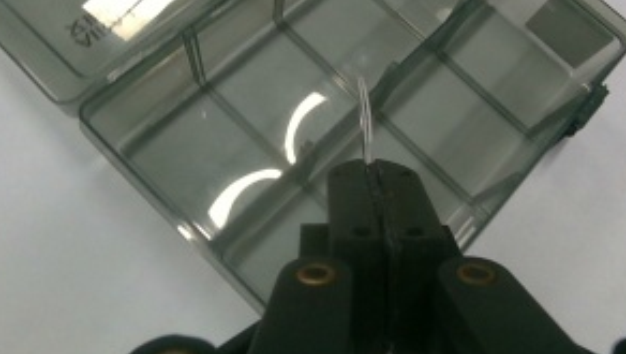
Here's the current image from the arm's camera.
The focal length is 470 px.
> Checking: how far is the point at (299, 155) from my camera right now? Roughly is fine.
8 inches
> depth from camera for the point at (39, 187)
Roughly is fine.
7 inches
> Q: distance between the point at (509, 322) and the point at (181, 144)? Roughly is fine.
6 inches
